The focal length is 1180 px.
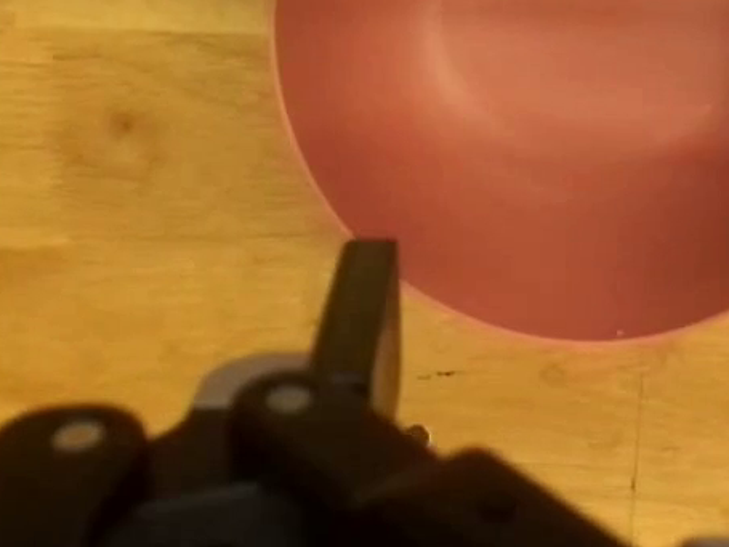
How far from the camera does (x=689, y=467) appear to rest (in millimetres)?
425

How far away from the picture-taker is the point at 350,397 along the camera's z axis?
11.8 cm

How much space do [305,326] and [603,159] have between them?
0.400 ft

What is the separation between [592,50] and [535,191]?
50 mm

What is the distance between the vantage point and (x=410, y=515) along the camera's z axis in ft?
0.303

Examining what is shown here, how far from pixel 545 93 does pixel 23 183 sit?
7.21 inches

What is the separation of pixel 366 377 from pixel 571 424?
0.310 meters

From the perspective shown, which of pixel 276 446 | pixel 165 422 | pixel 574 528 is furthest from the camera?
pixel 165 422

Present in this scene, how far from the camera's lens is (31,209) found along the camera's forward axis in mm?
424

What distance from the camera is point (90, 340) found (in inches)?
17.28

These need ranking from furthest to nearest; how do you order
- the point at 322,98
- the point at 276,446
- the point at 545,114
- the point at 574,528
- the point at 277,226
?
the point at 277,226
the point at 545,114
the point at 322,98
the point at 276,446
the point at 574,528

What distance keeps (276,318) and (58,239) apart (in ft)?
0.265

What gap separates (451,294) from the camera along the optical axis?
33.2cm

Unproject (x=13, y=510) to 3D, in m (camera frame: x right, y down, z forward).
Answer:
(-0.029, 0.019, 0.103)

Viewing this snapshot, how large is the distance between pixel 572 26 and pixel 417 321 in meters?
0.118

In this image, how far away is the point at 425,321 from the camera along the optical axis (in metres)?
0.418

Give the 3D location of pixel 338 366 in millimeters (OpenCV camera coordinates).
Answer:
(-2, 10, 126)

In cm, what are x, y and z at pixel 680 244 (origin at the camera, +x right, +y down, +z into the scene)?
(9.8, -0.9, 35.7)

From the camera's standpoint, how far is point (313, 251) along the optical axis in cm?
41.6

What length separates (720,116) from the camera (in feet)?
1.221

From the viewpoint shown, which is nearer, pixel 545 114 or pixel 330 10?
pixel 330 10

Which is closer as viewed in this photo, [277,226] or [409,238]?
[409,238]

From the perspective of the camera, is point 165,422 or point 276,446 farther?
point 165,422
